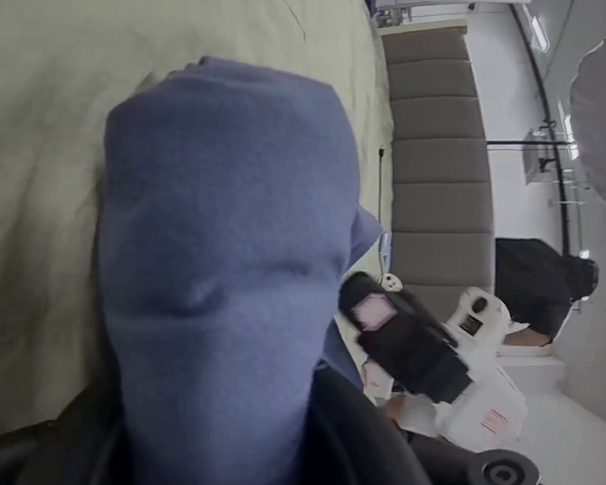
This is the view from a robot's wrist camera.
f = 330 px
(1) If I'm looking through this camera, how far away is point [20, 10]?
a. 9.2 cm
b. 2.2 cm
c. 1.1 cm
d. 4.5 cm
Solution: d
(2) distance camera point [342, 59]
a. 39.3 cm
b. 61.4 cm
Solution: a
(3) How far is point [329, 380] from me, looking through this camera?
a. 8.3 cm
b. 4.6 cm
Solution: a
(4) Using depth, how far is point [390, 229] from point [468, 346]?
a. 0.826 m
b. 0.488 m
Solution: a
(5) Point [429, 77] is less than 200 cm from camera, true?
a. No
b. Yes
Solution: b
